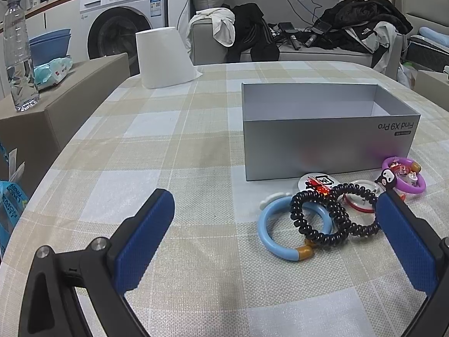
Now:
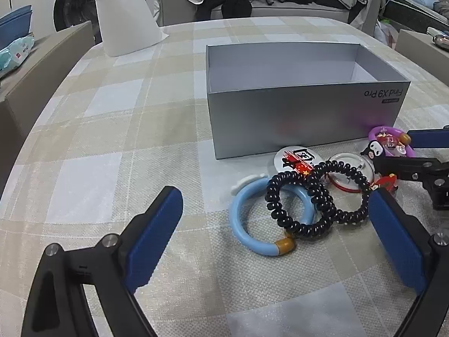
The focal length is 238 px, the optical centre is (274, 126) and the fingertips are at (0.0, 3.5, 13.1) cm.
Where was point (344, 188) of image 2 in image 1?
[360, 208]
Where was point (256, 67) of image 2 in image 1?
[285, 105]
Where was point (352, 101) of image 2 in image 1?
[367, 133]
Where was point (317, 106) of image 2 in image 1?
[337, 137]
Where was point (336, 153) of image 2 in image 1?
[353, 179]
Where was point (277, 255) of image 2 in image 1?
[297, 260]
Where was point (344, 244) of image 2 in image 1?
[358, 255]
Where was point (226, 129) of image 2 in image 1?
[258, 154]
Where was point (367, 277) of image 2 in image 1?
[378, 284]
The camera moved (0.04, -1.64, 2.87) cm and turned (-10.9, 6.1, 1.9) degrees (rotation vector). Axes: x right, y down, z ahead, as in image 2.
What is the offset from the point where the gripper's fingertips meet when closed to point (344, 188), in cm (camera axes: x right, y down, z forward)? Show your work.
In image 1: (360, 208)
Lens distortion: too large to triangulate
Depth by eye: about 17.4 cm
Right of the camera: about 5.5 cm
Down from the camera: about 4.7 cm
From the fingertips = (right, down, depth) - fingertips = (5.5, 4.7, 17.4) - (0.0, 3.5, 13.1) = (5.5, 1.2, 4.3) cm
Between the fingers? no
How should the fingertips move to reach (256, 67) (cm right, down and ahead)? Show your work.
In image 1: (285, 105)
Lens distortion: small
With the camera's turn undone = (285, 105) rotated by (10.9, -6.1, -1.9) degrees = (258, 58)
Parallax in y = 58 - 67 = -9 px, too small to triangulate
Depth by eye: about 25.2 cm
Right of the camera: about -1.9 cm
Down from the camera: about -6.5 cm
From the fingertips = (right, down, depth) - fingertips = (-1.9, -6.5, 25.2) - (0.0, 3.5, 13.1) = (-1.9, -10.0, 12.1) cm
Between the fingers? no
